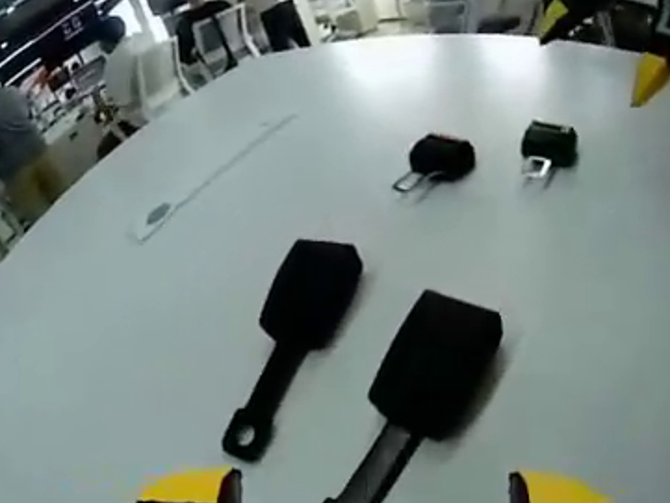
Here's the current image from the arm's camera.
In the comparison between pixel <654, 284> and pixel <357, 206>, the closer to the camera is pixel <654, 284>.
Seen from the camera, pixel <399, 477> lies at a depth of 18 cm.
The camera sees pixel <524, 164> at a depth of 34 cm.
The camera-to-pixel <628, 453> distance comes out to 14 cm.
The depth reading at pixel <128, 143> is 83 cm.
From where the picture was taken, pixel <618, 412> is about 16 cm away.
